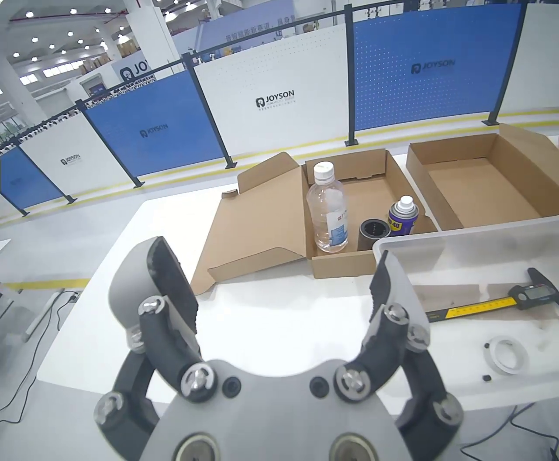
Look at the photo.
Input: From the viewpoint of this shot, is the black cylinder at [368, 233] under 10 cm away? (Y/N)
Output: N
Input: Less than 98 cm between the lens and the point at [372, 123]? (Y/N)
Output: N
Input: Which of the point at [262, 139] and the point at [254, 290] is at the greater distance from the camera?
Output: the point at [262, 139]
